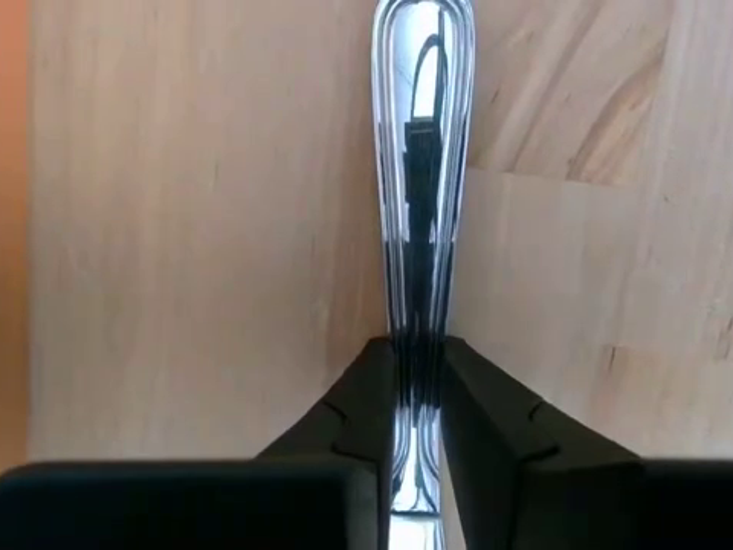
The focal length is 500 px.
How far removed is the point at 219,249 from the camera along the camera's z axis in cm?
9.9

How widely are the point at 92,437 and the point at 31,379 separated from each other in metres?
0.018

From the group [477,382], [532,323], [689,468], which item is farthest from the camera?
[532,323]

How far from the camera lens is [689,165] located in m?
0.094

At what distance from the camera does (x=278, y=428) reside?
10.6cm

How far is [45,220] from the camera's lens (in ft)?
0.329

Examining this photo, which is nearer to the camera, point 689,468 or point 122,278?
point 689,468

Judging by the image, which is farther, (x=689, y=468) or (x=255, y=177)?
(x=255, y=177)

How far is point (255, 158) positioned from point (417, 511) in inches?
3.18

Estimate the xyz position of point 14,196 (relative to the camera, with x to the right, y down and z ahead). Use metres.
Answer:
(-0.071, -0.016, 0.099)

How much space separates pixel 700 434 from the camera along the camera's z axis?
104 millimetres

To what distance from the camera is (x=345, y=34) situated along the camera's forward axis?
8.9cm

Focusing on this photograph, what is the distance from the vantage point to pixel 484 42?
0.293 feet

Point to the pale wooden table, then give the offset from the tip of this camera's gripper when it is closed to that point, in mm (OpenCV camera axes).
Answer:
(185, 229), offset (-48, -29, -10)

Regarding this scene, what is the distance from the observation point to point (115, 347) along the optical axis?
0.342 feet

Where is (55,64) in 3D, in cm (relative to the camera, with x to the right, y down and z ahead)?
(-5.9, -4.0, 9.4)

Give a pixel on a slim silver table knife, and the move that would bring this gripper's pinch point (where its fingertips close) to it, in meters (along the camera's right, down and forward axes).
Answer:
[417,182], offset (-0.002, -0.038, -0.015)

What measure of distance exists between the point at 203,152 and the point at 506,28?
0.200 feet

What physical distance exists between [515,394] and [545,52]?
2.43 inches
